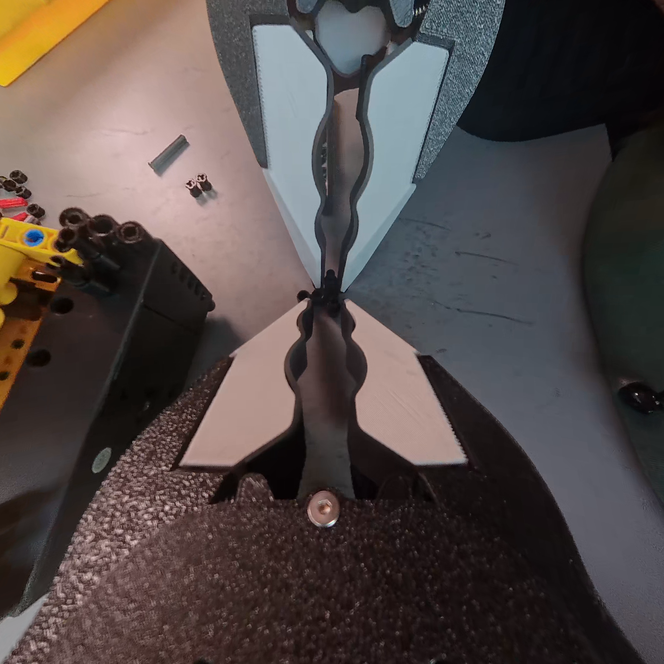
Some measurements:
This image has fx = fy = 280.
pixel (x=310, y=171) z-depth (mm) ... 114
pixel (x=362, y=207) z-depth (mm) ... 123
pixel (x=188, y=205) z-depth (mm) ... 178
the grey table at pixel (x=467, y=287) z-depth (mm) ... 165
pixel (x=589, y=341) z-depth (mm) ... 156
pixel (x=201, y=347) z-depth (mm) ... 154
